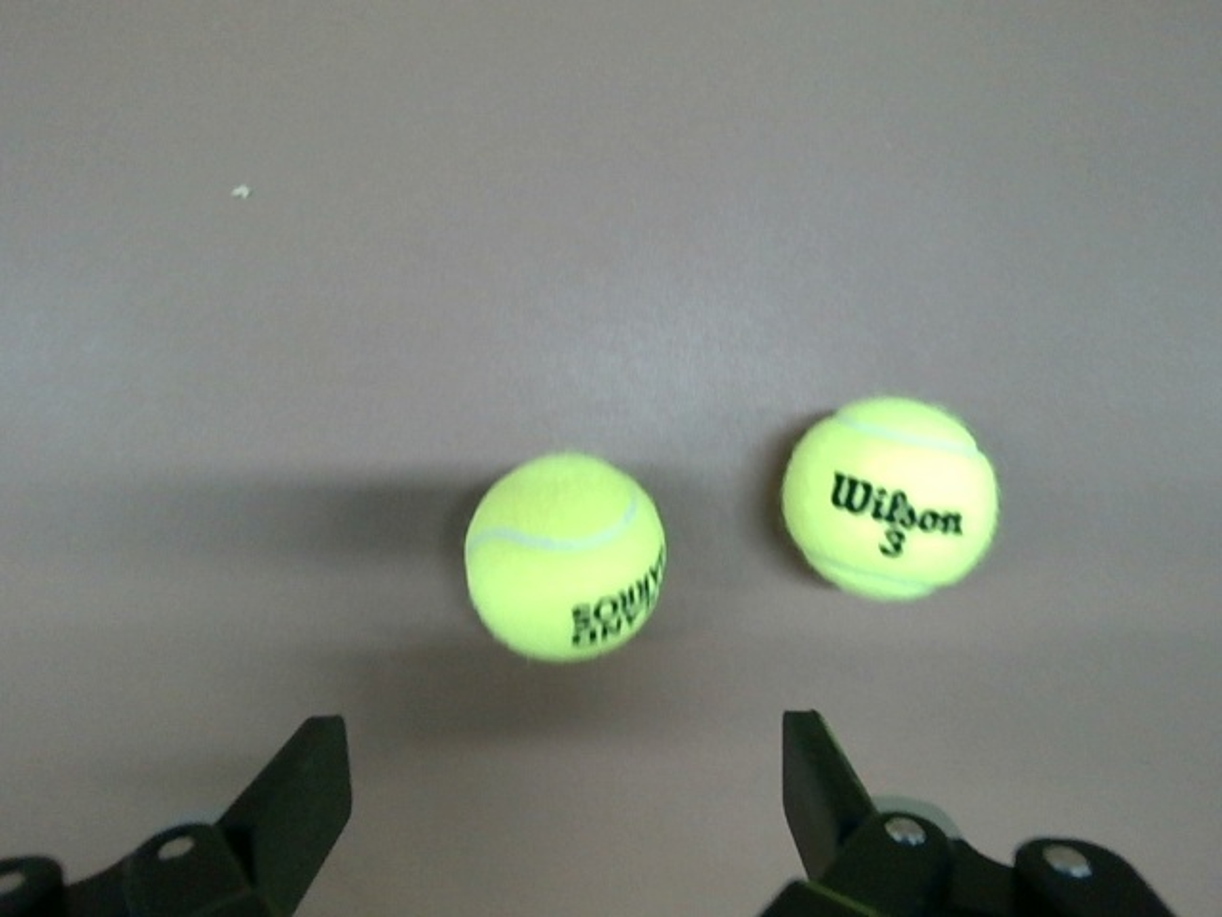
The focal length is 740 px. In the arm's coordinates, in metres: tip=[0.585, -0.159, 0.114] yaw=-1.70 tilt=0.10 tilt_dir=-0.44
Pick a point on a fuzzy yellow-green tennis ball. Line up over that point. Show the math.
Fuzzy yellow-green tennis ball: at (566, 543)
Spot straight below the gripper: (571, 650)
Error right in the picture ≈ -0.001 m
Error up in the picture ≈ 0.034 m
Picture right, in the arm's axes = (cos(yaw), sin(yaw)) = (cos(-1.70), sin(-1.70)) = (-0.129, -0.992)
Picture up, in the arm's axes = (-sin(yaw), cos(yaw)) = (0.992, -0.129)
Move = error right × picture right + error up × picture up = -0.001 × (-0.129, -0.992) + 0.034 × (0.992, -0.129) = (0.034, -0.003) m
New position = tip + move = (0.585, -0.159) + (0.034, -0.003) = (0.619, -0.162) m
Distance to move = √(0.034² + (-0.003)²) = 0.034 m
Lined up before the move (within 0.02 m)? 0.034 ≥ 0.02, so no
